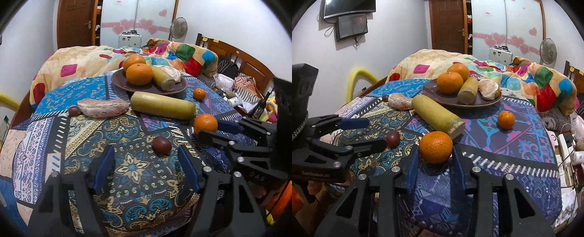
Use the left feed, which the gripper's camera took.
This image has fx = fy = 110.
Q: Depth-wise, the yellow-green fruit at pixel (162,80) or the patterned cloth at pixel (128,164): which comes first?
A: I'd say the patterned cloth.
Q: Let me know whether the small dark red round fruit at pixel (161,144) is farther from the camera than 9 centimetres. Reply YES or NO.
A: YES.
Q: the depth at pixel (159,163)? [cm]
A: Roughly 12.6 centimetres from the viewpoint.
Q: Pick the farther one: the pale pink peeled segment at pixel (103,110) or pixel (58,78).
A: pixel (58,78)
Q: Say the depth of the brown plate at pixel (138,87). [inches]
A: The camera is 10.0 inches from the brown plate at pixel (138,87).
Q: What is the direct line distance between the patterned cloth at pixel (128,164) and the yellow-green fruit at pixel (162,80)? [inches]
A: Estimated: 7.2 inches.
